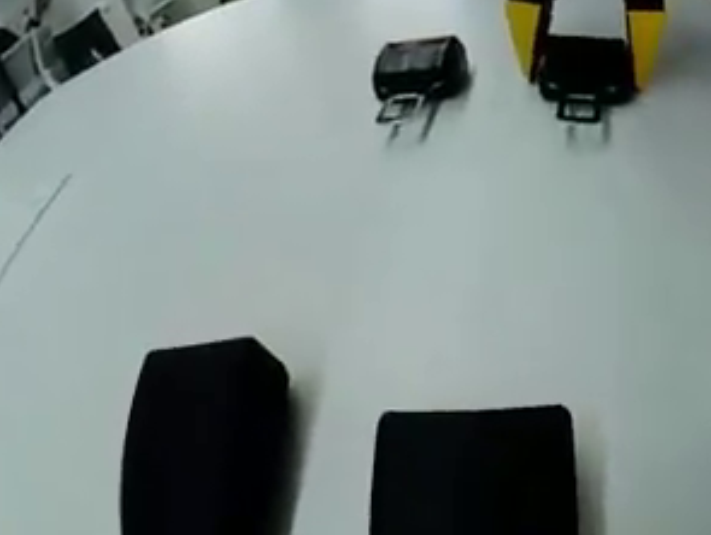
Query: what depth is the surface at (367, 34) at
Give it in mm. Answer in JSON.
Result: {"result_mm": 388}
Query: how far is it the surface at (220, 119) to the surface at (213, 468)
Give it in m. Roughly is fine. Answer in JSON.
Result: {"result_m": 0.28}
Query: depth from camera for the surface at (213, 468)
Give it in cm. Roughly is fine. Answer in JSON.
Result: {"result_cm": 13}
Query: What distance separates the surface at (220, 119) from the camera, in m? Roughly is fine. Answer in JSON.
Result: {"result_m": 0.35}
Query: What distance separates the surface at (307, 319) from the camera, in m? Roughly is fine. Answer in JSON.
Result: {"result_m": 0.19}
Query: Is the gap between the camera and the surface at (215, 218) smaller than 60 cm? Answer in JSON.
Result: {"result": true}
